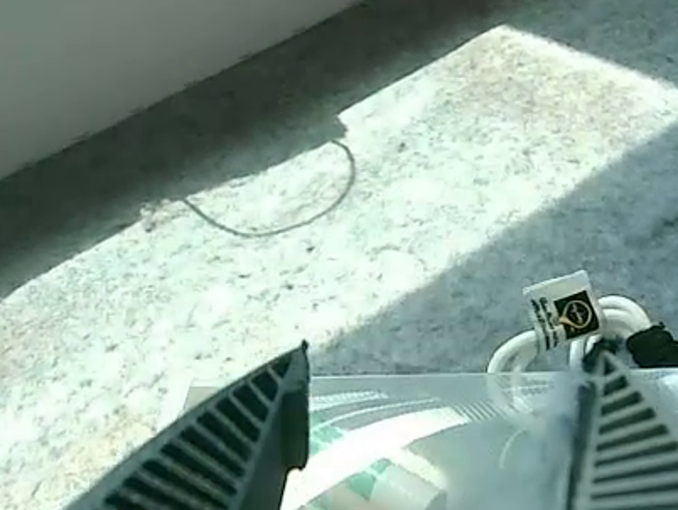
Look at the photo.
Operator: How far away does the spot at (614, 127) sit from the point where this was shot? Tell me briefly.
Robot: The range from the camera to the spot at (614, 127) is 43.2 cm.
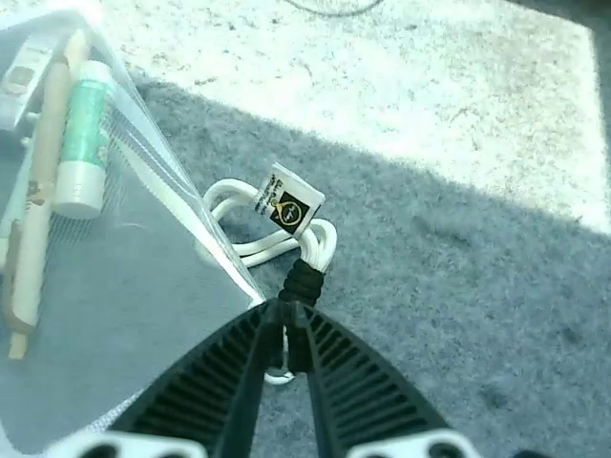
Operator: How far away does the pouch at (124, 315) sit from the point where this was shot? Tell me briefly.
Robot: The range from the camera to the pouch at (124, 315) is 19.3 cm.
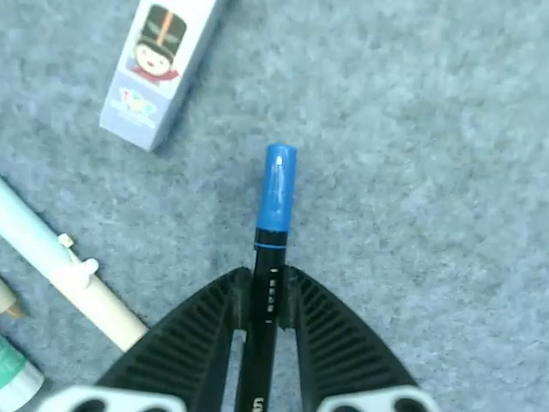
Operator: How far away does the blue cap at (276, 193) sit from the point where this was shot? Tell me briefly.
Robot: The range from the camera to the blue cap at (276, 193) is 11.3 cm.
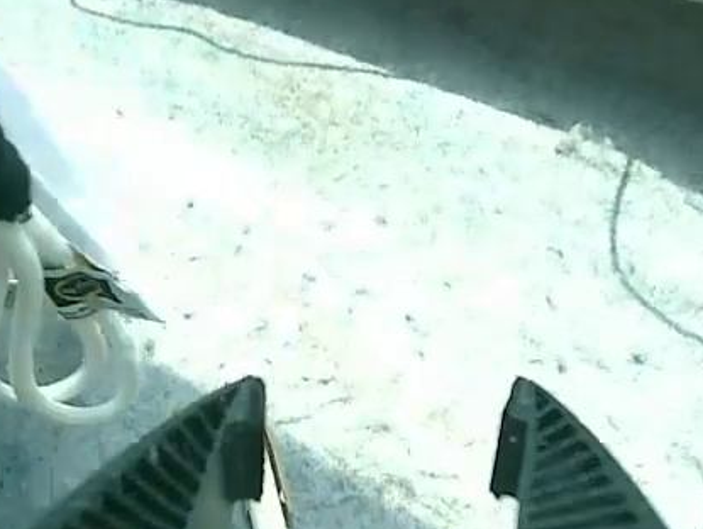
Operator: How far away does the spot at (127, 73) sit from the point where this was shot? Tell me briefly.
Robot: The range from the camera to the spot at (127, 73) is 37.8 cm.
